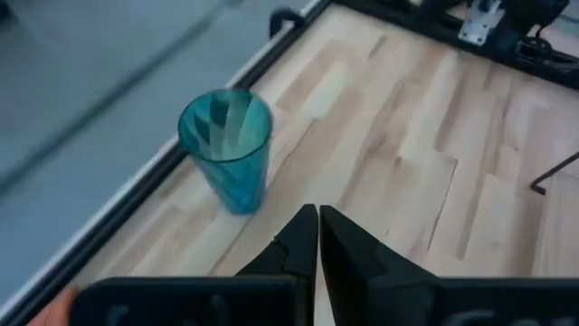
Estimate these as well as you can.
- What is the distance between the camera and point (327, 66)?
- It's roughly 62.7 cm from the lens.
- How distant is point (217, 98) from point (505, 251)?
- About 43.9 cm apart.
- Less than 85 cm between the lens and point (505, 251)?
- yep
